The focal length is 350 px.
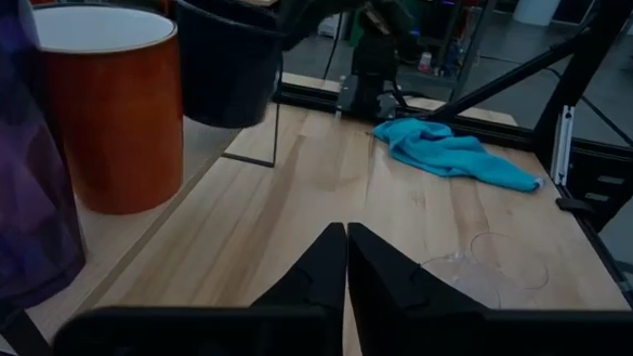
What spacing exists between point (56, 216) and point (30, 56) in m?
0.081

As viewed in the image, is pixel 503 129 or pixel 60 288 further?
pixel 503 129

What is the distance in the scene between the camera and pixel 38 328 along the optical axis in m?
0.175

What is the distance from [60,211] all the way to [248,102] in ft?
0.535

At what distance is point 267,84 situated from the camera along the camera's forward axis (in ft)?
1.026

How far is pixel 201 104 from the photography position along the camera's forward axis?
0.295 meters

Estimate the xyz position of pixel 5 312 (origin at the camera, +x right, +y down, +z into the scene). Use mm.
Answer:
(-135, 58, 150)

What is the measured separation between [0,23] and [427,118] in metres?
0.714

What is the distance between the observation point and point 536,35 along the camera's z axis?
16.567 ft

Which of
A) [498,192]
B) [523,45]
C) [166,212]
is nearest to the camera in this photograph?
[166,212]

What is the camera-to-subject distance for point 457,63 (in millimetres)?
3395

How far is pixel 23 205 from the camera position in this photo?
0.540 feet

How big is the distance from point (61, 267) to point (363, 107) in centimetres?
63.9

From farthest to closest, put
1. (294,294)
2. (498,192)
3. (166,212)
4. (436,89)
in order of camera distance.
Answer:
(436,89) → (498,192) → (166,212) → (294,294)

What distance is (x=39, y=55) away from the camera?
168 mm

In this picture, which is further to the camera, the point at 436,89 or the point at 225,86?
the point at 436,89

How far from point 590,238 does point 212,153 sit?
56.7 centimetres

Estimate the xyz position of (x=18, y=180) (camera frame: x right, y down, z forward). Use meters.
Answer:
(-0.137, 0.001, 0.160)

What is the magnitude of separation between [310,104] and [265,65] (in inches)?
19.15

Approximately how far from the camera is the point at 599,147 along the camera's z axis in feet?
2.430

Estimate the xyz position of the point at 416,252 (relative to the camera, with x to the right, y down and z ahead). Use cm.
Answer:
(13.1, 9.9, 46.0)

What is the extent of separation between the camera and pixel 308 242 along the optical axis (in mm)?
452
